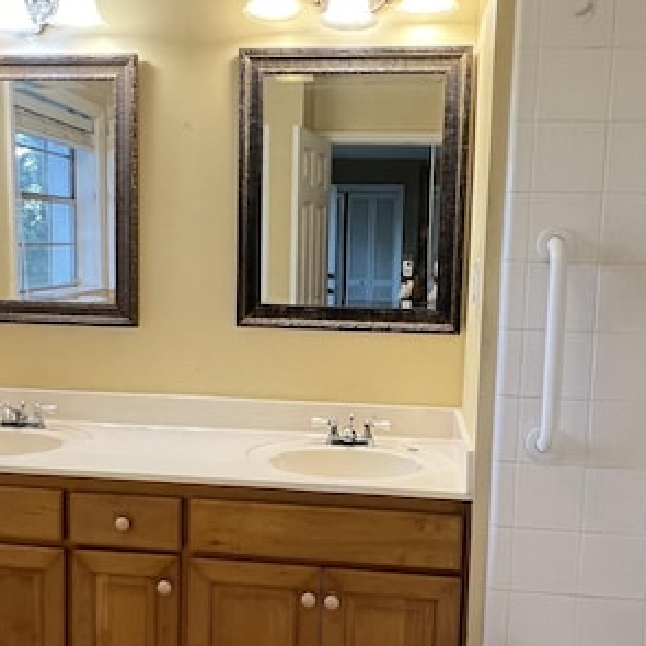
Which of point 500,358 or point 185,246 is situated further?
point 185,246

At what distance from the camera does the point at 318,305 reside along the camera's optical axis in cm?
231

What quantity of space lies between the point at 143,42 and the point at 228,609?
162 cm

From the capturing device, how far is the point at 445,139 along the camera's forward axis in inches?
88.1

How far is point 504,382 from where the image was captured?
68.6 inches

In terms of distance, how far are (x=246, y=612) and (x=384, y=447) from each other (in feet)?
1.95

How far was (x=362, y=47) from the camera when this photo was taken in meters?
2.24

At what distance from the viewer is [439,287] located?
2271 millimetres

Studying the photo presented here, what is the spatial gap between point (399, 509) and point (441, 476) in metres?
0.16

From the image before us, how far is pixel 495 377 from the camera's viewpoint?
176 centimetres

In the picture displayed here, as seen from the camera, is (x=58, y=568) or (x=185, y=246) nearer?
(x=58, y=568)

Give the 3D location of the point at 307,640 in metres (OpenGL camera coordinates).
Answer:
(-0.04, -0.78, -1.90)

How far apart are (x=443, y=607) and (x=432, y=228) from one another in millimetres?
1033

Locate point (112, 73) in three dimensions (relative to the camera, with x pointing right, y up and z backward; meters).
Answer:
(-0.63, 0.74, -2.33)

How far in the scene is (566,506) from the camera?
174 centimetres

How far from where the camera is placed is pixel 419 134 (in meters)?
2.25

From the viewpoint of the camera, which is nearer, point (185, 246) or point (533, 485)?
point (533, 485)

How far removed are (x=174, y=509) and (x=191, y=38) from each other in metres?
1.35

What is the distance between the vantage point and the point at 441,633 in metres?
1.86

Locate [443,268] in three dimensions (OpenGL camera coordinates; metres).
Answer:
(0.34, 0.16, -2.26)

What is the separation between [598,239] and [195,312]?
120 cm
